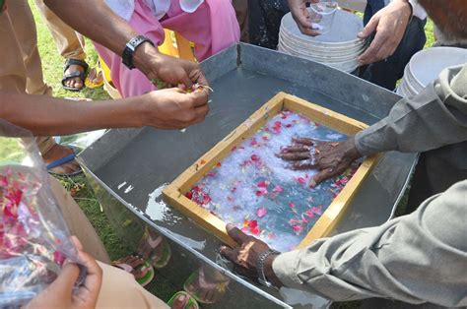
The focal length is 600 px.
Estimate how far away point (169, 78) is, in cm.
136.0
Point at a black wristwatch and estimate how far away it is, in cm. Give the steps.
Location: (132, 49)
Edges: (123, 63), (143, 35)
Size in the image = sqrt((143 - 123)^2 + (63 - 35)^2) = 34 px
Actual size ≈ 7.7 cm
Distance from the camera = focal length * actual size / size in the image = 600 * 7.7 / 34 = 135.9 cm
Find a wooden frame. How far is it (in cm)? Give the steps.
Location: (245, 134)
Edges: (165, 195), (366, 126)
Size in the image = sqrt((366 - 165)^2 + (195 - 126)^2) = 213 px
Actual size ≈ 48.7 cm
Distance from the camera = focal length * actual size / size in the image = 600 * 48.7 / 213 = 137.2 cm
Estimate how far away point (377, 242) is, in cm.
103.2
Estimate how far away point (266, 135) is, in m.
1.519
